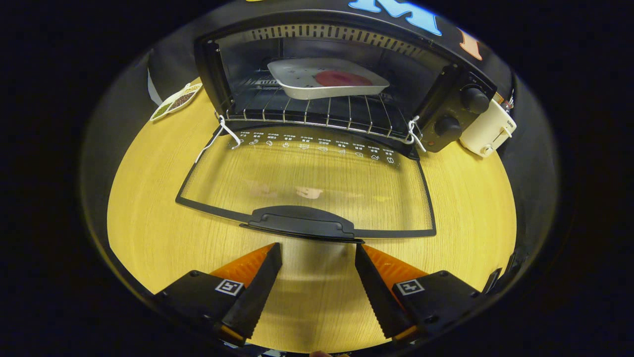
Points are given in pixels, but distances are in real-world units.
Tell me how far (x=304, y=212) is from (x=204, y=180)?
5.64 inches

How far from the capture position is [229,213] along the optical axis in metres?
0.113

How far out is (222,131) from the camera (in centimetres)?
15.1

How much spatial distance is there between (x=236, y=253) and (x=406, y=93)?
314 mm

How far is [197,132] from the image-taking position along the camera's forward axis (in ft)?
0.672

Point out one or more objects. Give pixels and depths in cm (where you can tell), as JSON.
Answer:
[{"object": "small white divided dish", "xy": [176, 101]}, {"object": "white toaster", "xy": [488, 131]}, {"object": "black toaster oven", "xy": [446, 104], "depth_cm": 11.7}, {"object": "wire rack", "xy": [317, 116]}, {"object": "grey tray", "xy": [327, 82]}]

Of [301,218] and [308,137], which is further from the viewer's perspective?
[308,137]

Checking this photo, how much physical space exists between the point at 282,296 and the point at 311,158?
18.2 centimetres

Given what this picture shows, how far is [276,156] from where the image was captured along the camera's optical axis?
0.641 feet

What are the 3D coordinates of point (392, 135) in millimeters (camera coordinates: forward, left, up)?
(165, -81, 65)

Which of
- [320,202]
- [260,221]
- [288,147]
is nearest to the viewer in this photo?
[260,221]

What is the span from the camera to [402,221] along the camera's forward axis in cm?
17.2

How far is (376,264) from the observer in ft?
0.336

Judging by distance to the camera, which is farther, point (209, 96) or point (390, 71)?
point (390, 71)

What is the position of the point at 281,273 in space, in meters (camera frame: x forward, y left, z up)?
(0.130, 0.038, -0.097)

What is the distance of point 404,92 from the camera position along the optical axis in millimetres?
179

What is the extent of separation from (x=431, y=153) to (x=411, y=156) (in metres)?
0.117

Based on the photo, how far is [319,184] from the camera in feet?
0.603
